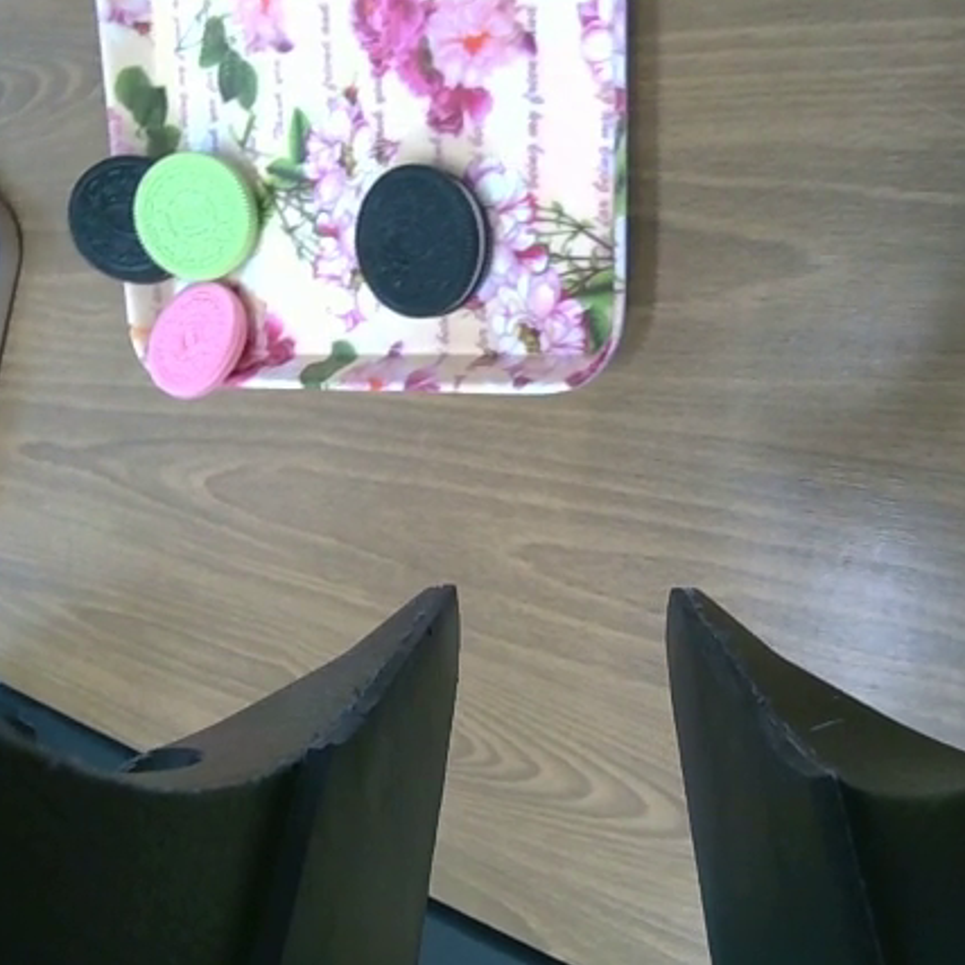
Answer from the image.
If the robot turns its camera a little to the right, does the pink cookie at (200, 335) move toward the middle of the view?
No

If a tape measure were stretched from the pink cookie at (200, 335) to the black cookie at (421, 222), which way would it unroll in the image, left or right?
Right

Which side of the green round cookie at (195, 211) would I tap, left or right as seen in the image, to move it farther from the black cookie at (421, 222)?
Right

